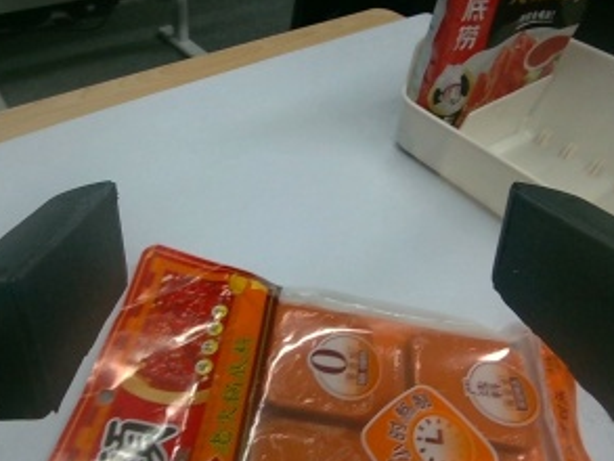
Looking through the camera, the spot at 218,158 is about 367 mm away.
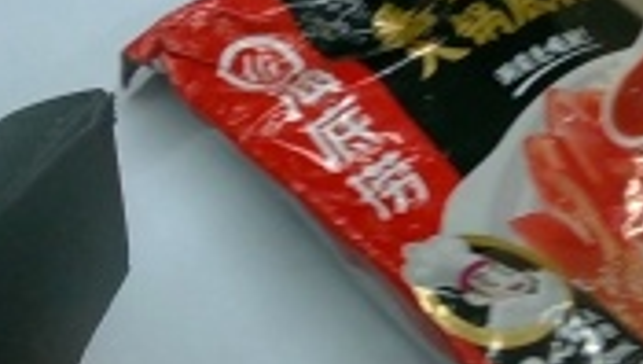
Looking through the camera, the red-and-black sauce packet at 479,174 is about 219 mm away.
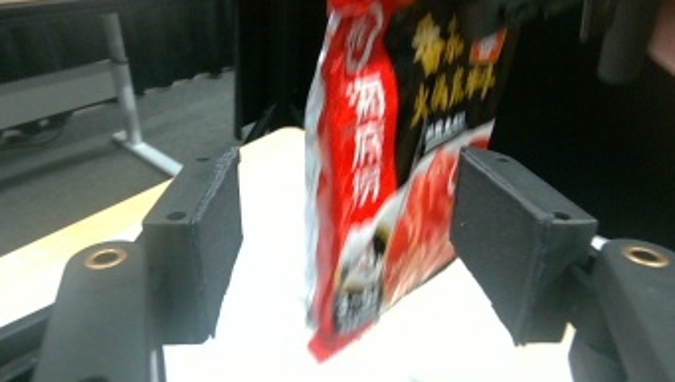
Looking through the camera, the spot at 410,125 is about 201 mm away.
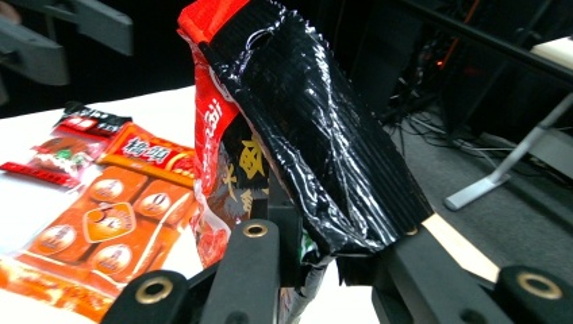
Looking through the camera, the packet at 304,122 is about 76 mm away.
